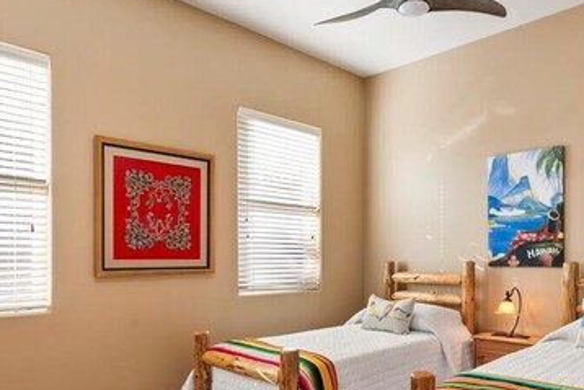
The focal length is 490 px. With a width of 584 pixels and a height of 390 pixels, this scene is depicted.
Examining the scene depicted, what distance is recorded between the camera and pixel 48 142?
3.39m

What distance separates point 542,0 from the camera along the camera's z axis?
3.73 m

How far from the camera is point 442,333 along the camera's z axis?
3.72 meters

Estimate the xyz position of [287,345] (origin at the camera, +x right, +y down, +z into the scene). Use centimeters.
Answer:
(-2, 105, 333)

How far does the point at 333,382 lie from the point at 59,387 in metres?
1.80

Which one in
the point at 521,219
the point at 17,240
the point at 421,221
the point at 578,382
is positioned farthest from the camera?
the point at 421,221

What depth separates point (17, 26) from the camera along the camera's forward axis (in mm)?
3331

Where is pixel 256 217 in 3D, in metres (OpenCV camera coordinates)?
(-0.30, 0.22, 4.44)

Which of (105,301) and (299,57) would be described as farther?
(299,57)

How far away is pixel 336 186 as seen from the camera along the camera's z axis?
5.11 meters

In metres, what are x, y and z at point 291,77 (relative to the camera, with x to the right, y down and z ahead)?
(0.02, -1.09, 4.80)

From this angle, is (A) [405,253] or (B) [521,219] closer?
(B) [521,219]

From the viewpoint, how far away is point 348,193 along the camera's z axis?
522 cm

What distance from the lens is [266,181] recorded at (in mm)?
4539

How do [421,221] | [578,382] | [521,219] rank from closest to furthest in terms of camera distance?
[578,382] → [521,219] → [421,221]

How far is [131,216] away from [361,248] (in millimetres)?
2542

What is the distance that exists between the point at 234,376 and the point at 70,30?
2.50 meters

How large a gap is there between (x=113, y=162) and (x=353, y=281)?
2.69 meters

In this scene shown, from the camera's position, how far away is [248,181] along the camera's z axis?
4413mm

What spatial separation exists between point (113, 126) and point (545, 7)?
3.38 m

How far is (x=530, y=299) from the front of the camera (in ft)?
12.4

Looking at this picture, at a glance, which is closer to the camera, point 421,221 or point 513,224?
point 513,224

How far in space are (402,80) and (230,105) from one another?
6.16ft
